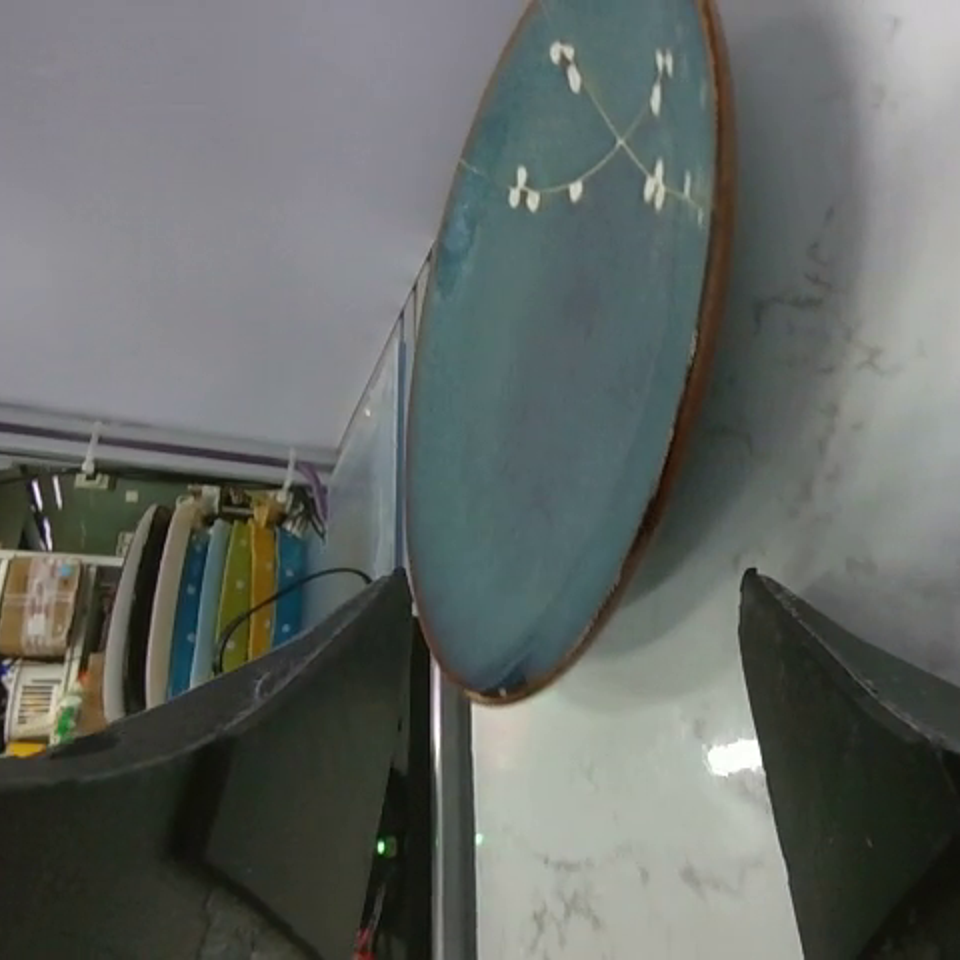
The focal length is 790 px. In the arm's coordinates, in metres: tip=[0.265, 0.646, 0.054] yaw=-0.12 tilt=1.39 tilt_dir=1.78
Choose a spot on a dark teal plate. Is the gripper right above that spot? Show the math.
Dark teal plate: at (579, 279)
Spot straight below the gripper: (618, 595)
Error right in the image ≈ -0.054 m
Error up in the image ≈ 0.111 m
Image right, in the arm's axes = (cos(yaw), sin(yaw)) = (cos(-0.12), sin(-0.12)) = (0.993, -0.120)
Image up, in the arm's axes = (-sin(yaw), cos(yaw)) = (0.120, 0.993)
Move = error right * image right + error up * image up = -0.054 * (0.993, -0.120) + 0.111 * (0.120, 0.993) = (-0.040, 0.117) m
Target = tip + move = (0.265, 0.646) + (-0.040, 0.117) = (0.225, 0.763) m
Distance to move = sqrt((-0.040)^2 + 0.117^2) = 0.124 m
Lined up (within 0.02 m)? 0.124 >= 0.02, so no
